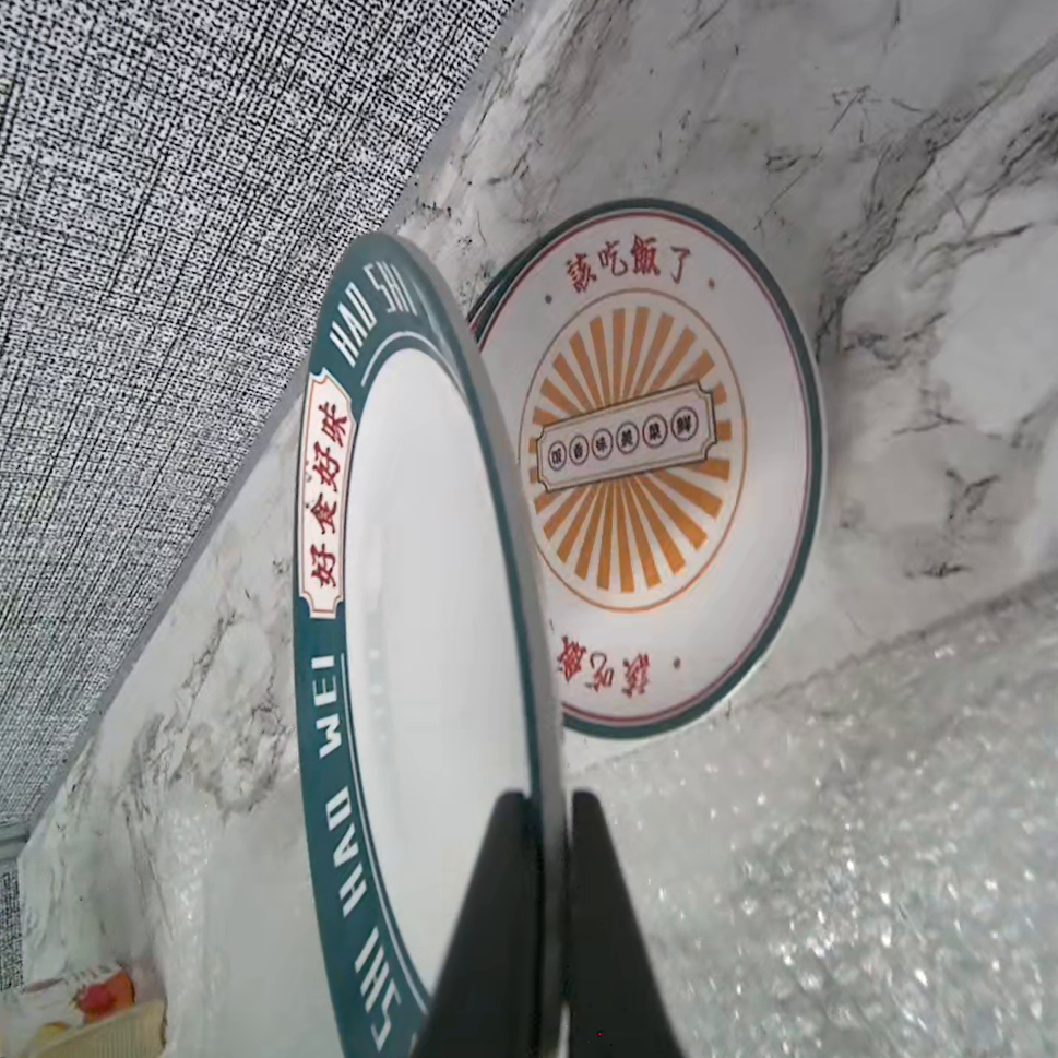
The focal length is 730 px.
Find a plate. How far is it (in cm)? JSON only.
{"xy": [648, 359], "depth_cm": 27.2}
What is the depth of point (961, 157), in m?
0.22
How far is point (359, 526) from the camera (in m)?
0.19
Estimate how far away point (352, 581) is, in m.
0.19
